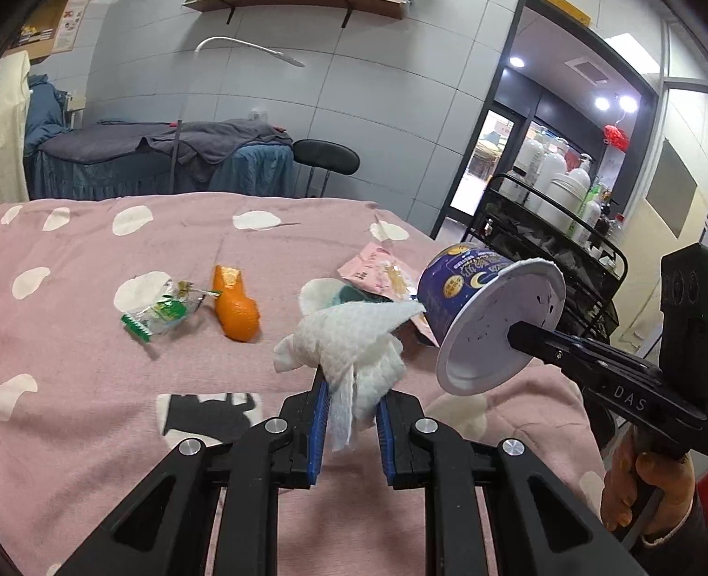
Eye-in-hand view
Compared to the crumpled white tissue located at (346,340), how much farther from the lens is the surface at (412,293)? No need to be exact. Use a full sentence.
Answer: Along the optical axis, the surface at (412,293) is offset behind the crumpled white tissue located at (346,340) by 20 cm.
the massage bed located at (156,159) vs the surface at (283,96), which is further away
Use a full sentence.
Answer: As for the massage bed located at (156,159) and the surface at (283,96), the farther away is the surface at (283,96).
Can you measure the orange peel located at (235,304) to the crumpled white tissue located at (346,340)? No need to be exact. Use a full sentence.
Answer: The vector from the orange peel located at (235,304) to the crumpled white tissue located at (346,340) has a length of 15 cm.
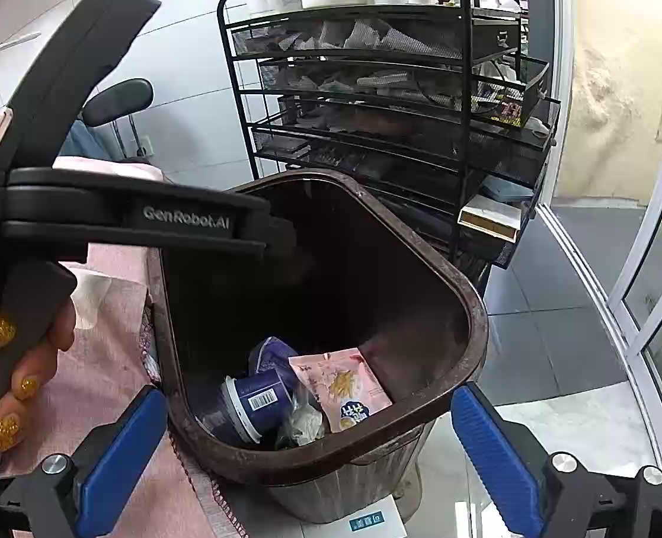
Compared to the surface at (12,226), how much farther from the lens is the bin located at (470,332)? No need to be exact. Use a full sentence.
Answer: Along the optical axis, the bin located at (470,332) is offset behind the surface at (12,226) by 14 cm.
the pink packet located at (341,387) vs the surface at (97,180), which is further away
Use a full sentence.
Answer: As for the pink packet located at (341,387) and the surface at (97,180), the farther away is the pink packet located at (341,387).
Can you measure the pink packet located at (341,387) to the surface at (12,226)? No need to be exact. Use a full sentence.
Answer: The vector from the pink packet located at (341,387) to the surface at (12,226) has a length of 40 cm.
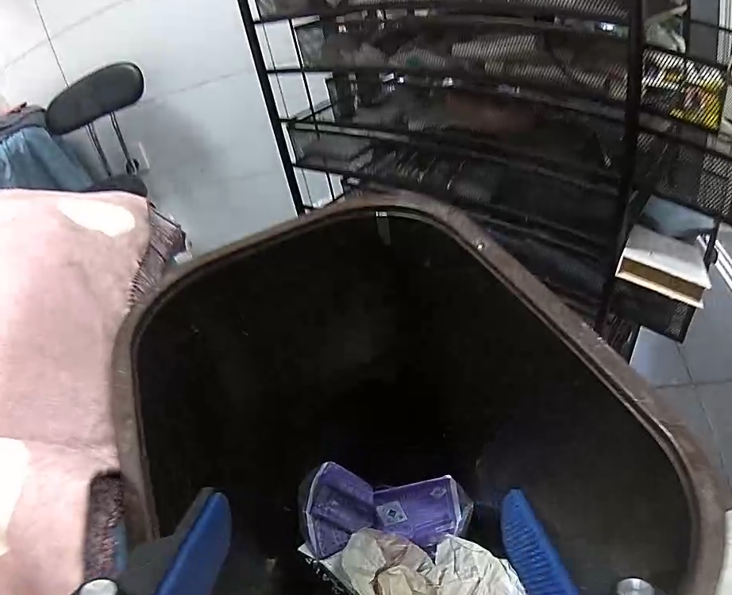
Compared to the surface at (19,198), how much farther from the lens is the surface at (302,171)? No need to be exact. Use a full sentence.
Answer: Along the optical axis, the surface at (302,171) is offset behind the surface at (19,198) by 38 cm.
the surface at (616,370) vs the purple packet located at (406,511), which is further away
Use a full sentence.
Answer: As for the surface at (616,370) and the purple packet located at (406,511), the farther away is the purple packet located at (406,511).
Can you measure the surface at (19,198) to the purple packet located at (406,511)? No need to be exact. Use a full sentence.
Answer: The vector from the surface at (19,198) to the purple packet located at (406,511) has a length of 44 cm.
